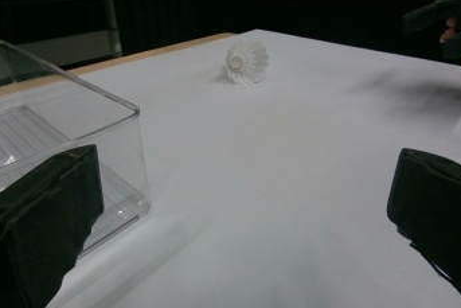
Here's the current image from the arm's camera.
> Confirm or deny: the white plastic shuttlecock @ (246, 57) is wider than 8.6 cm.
Nope
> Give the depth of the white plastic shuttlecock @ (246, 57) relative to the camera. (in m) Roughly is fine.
0.42 m.
